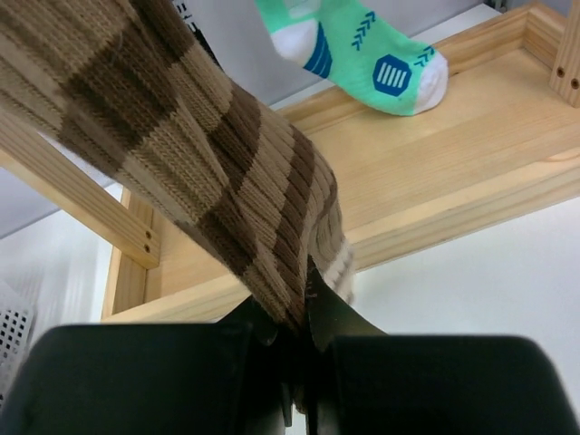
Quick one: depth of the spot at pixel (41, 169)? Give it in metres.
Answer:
around 0.316m
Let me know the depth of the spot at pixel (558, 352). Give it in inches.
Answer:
around 10.2in
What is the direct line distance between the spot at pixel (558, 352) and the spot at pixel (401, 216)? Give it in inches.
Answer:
around 6.0in
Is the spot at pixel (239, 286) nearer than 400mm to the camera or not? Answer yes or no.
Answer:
yes
